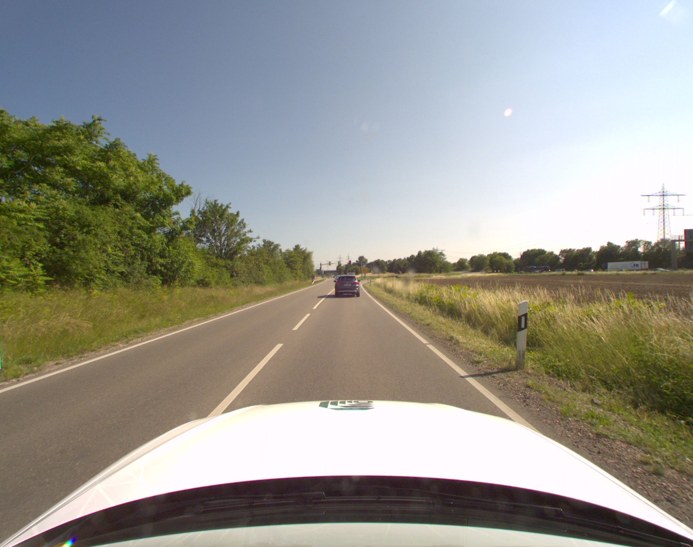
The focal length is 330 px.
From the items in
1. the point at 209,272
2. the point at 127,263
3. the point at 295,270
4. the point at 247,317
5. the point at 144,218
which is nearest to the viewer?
the point at 247,317

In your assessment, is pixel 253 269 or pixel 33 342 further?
pixel 253 269

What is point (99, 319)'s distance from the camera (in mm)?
8519

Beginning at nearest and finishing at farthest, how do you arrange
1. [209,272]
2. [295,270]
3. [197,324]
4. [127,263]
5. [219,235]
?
[197,324] → [127,263] → [209,272] → [219,235] → [295,270]

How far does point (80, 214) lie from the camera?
12.6 m

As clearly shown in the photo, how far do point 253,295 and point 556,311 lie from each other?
21.2m

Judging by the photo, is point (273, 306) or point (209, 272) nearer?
point (273, 306)

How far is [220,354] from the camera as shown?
6.45m

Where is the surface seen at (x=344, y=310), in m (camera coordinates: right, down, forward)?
(-0.12, 1.60, 14.34)

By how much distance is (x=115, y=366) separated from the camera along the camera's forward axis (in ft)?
18.5

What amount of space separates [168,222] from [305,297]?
1050cm

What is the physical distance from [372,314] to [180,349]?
7.45 metres

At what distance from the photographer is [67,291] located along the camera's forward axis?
11.6m

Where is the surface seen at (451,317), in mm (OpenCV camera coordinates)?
(3900, 1631, 12400)

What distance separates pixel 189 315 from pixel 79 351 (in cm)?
581

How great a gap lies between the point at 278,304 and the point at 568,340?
14032mm

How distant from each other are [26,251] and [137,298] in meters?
3.74

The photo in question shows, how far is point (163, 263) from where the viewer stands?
54.8ft

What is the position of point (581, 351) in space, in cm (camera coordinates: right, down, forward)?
(399, 131, 570)

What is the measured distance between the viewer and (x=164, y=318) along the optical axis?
11337 millimetres

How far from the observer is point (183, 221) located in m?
18.4

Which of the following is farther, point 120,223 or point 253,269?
point 253,269

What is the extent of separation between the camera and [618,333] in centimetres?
616
